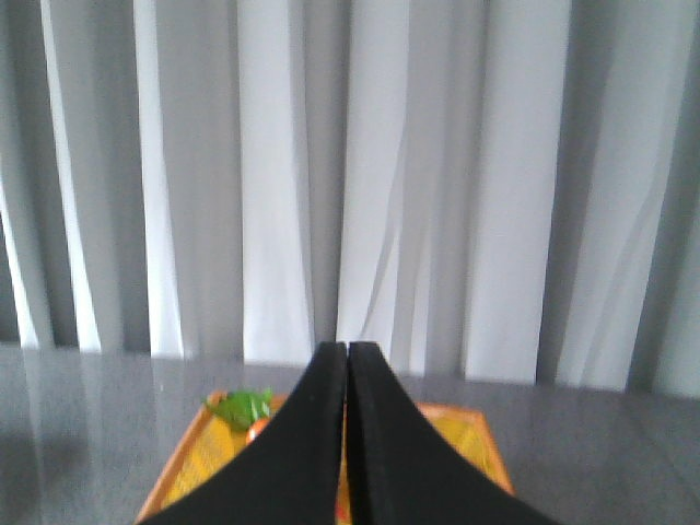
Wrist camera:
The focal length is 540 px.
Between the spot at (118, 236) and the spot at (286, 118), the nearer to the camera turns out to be the spot at (286, 118).
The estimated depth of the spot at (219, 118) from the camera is 71.4 cm.
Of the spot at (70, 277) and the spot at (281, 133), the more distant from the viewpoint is the spot at (70, 277).
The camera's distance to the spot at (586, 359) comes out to 74.5 cm.
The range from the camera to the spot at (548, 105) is 63.6 cm.
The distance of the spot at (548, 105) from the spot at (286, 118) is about 31.3 cm.
